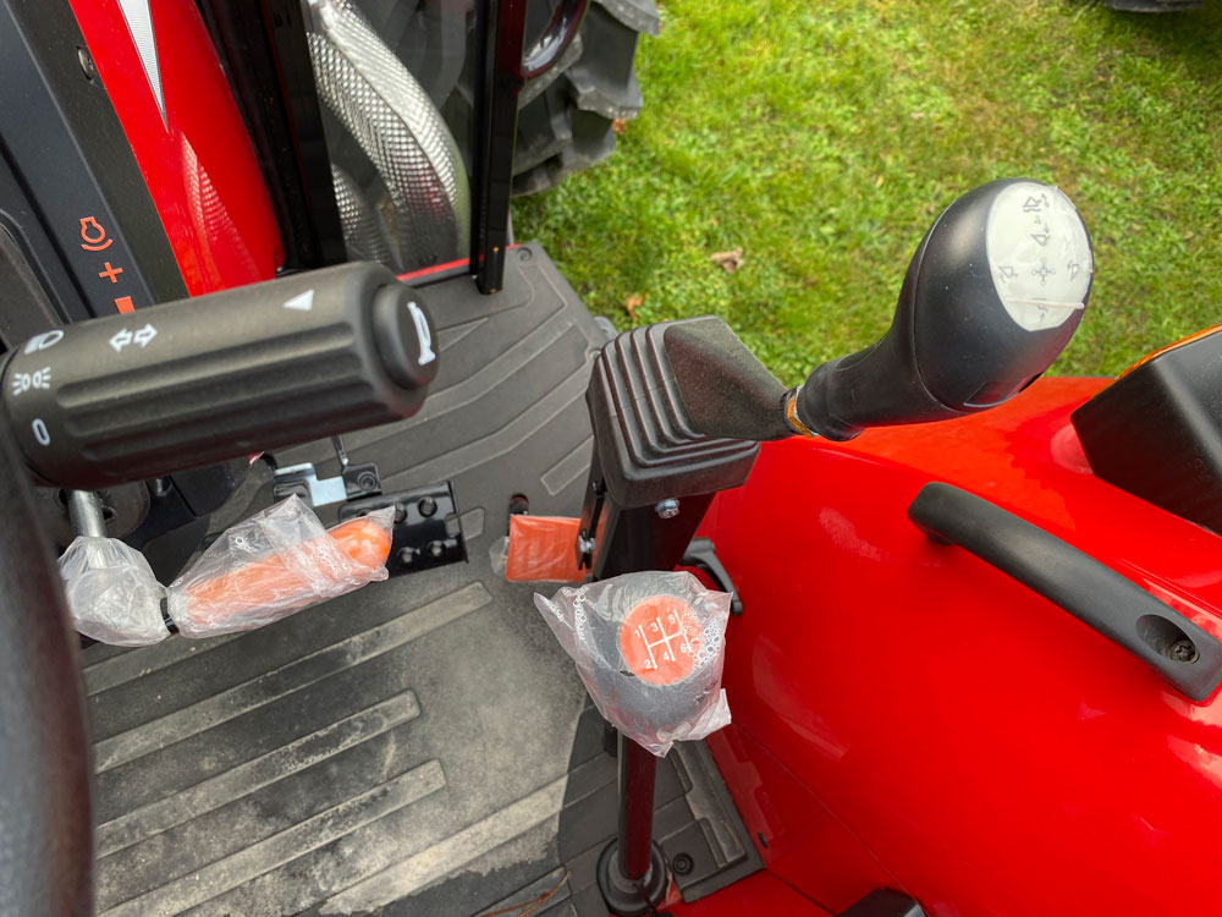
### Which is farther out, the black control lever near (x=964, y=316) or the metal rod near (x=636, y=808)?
The metal rod is deeper.

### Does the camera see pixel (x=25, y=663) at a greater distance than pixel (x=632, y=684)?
no

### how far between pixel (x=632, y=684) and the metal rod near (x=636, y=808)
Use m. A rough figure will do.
Roughly 0.12 m in a straight line.

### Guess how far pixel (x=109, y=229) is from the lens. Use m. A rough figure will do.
That's 0.54 m.

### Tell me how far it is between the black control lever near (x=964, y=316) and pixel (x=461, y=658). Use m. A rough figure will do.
Estimated: 0.57 m.

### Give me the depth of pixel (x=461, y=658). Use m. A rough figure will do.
That's 0.85 m.

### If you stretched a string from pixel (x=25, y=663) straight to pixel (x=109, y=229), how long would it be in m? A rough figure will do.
About 0.29 m.

